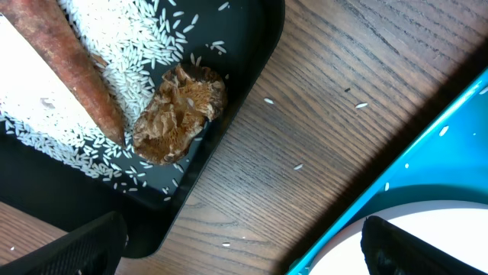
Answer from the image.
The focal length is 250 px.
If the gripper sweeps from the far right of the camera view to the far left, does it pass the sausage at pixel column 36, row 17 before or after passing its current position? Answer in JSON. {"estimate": "after"}
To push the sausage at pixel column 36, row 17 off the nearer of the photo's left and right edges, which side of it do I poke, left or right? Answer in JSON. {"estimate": "right"}
